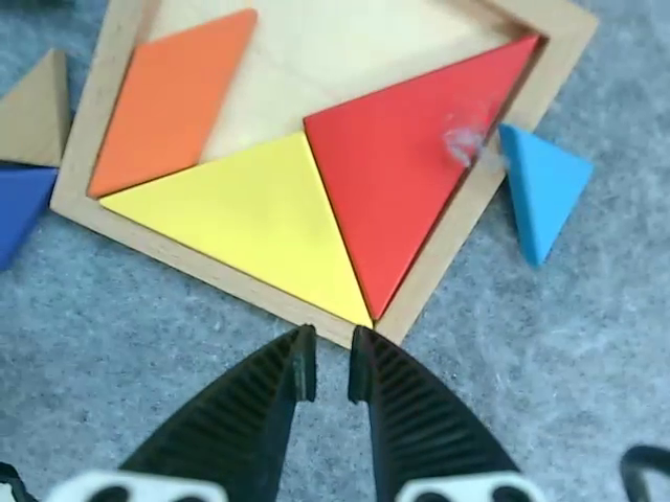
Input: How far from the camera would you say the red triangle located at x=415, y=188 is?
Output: ~14.0 cm
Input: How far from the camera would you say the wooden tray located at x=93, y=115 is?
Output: ~13.8 cm
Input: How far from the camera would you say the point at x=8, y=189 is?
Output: ~14.5 cm
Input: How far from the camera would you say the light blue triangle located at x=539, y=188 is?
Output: ~13.6 cm
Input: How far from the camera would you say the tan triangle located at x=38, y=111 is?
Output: ~13.8 cm
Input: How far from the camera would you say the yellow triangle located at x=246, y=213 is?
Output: ~14.4 cm
